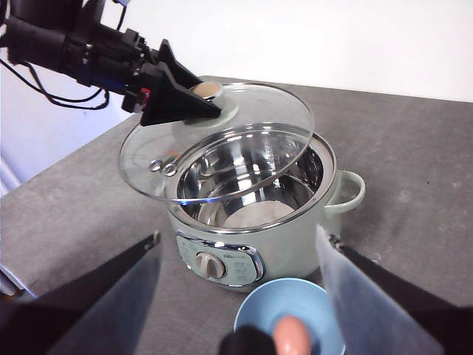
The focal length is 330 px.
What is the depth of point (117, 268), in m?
0.096
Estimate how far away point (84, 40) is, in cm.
31.8
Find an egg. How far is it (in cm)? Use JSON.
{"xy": [293, 335], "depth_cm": 36.4}
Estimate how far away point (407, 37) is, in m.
0.709
